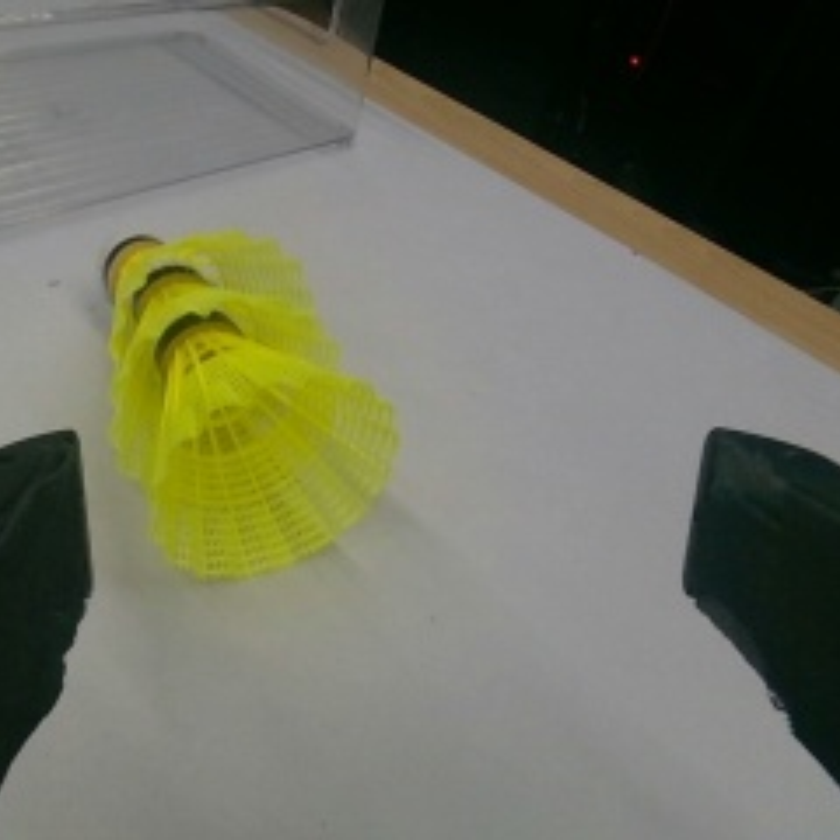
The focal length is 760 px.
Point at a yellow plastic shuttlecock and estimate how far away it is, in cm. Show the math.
Location: (253, 435)
Edge pixels: (252, 286), (258, 572)
Size in the image = sqrt((258 - 252)**2 + (572 - 286)**2) = 286 px
Real size ~ 7.9 cm
Depth = focal length * real size / size in the image = 760 * 7.9 / 286 = 21.0 cm
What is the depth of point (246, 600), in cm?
20.0
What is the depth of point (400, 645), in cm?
19.8
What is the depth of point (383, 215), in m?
0.351
